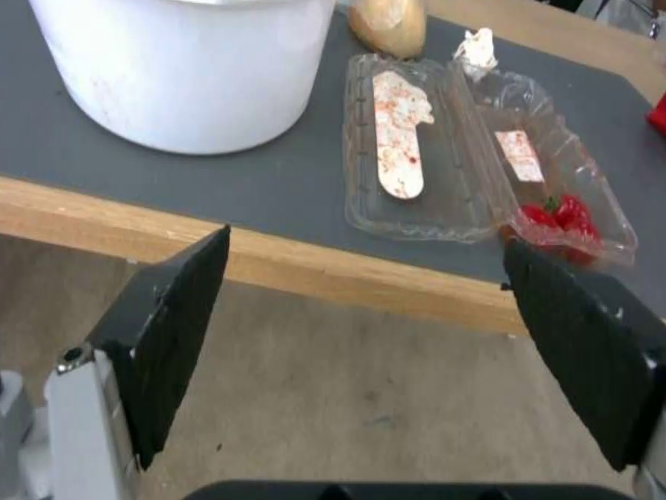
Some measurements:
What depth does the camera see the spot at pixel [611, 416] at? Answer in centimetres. 8.1
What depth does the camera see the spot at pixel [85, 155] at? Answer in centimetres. 22.3
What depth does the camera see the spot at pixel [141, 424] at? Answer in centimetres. 7.7
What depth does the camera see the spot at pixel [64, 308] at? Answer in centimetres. 96.3
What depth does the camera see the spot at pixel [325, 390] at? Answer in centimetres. 97.8
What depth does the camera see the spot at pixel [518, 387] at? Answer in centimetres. 111.2
